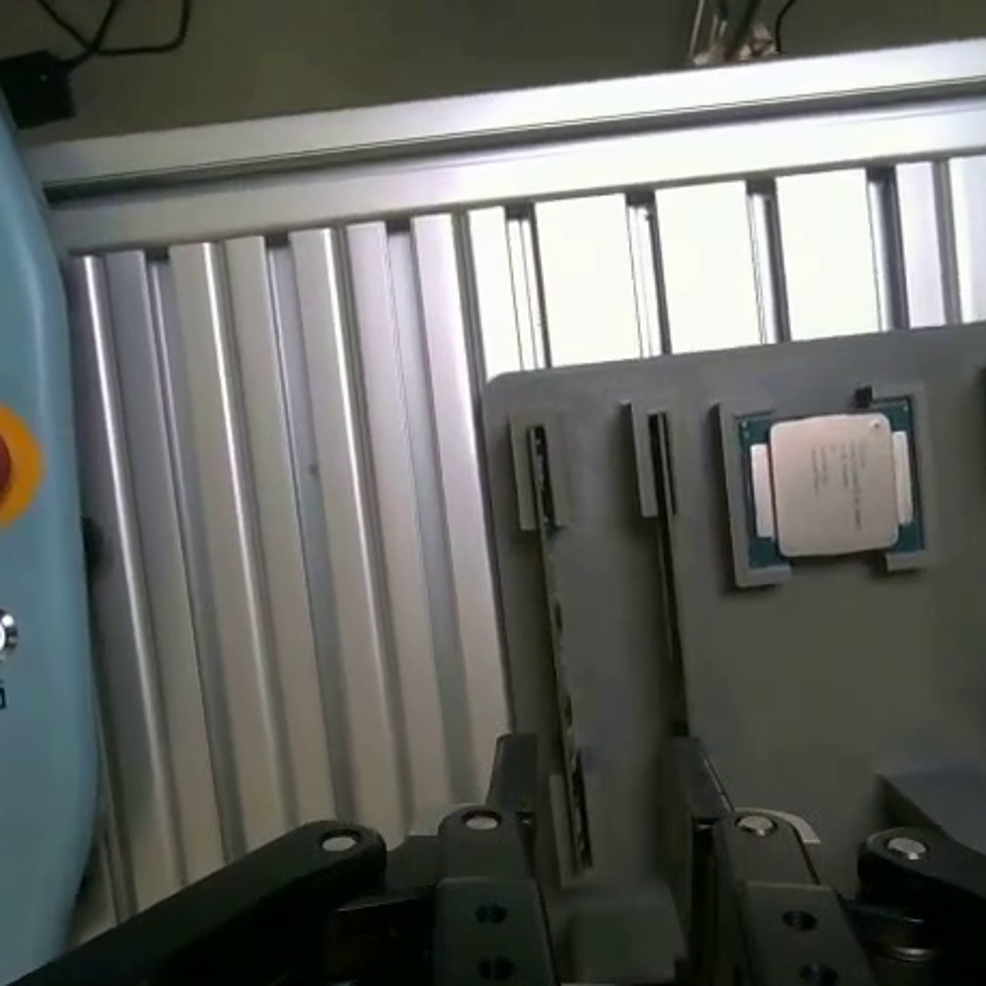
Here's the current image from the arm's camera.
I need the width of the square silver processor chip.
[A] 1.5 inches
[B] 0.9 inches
A

